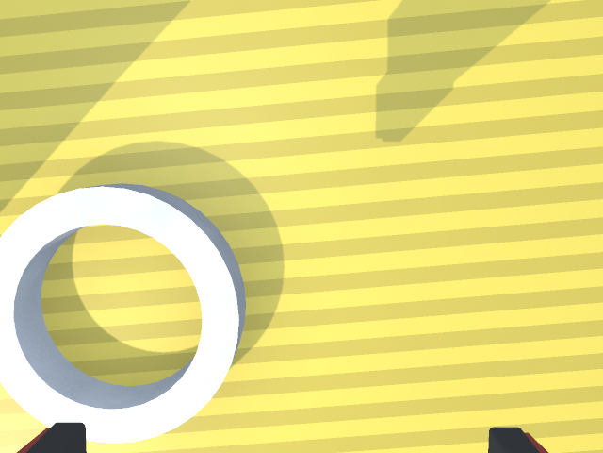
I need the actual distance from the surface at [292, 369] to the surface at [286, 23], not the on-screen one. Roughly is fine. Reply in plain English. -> Straight-line distance, the surface at [292, 369] to the surface at [286, 23]: 6 in.
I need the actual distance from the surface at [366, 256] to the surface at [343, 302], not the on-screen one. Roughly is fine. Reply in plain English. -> Straight-line distance, the surface at [366, 256] to the surface at [343, 302]: 1 in.
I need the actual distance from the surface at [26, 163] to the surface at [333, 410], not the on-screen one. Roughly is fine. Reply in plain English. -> Straight-line distance, the surface at [26, 163] to the surface at [333, 410]: 7 in.
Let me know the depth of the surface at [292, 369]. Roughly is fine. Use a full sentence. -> The distance between the lens and the surface at [292, 369] is 10 in.
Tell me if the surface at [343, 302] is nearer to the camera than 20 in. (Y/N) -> Y
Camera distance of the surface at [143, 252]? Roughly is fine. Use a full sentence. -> The picture puts the surface at [143, 252] at a depth of 10 in.
